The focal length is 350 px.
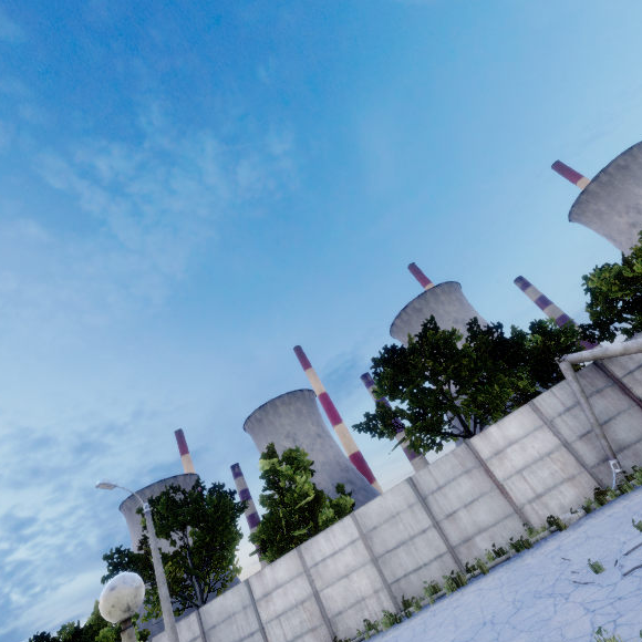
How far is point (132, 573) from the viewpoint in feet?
9.56

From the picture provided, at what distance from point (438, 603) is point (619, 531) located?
6.25m

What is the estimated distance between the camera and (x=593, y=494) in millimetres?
11699

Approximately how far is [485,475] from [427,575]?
4337mm

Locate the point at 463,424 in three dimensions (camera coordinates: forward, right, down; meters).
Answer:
(18.22, 7.32, 5.36)

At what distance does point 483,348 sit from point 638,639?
1325cm

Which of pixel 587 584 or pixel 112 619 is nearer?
pixel 112 619

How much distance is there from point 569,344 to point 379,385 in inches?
433

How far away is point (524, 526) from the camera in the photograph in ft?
42.1

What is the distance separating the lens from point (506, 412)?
63.5 feet

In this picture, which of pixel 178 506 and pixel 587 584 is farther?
pixel 178 506

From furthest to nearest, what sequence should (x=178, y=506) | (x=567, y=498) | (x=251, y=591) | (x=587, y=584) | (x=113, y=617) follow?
(x=178, y=506) > (x=251, y=591) > (x=567, y=498) > (x=587, y=584) > (x=113, y=617)

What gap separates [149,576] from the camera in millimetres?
20404

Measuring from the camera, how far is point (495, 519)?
43.7ft

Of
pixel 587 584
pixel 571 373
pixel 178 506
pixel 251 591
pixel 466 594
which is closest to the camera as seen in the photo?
pixel 587 584

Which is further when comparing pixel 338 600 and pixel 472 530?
pixel 338 600

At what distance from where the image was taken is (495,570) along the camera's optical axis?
11679 millimetres

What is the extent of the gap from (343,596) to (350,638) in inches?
52.3

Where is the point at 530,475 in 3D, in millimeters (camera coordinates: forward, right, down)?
(13372, 7911, 5852)

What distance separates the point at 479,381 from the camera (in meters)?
17.1

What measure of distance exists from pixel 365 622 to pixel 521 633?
904 cm

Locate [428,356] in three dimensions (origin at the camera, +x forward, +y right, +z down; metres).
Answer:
(17.71, 5.40, 1.84)

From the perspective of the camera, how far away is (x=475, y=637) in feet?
26.2
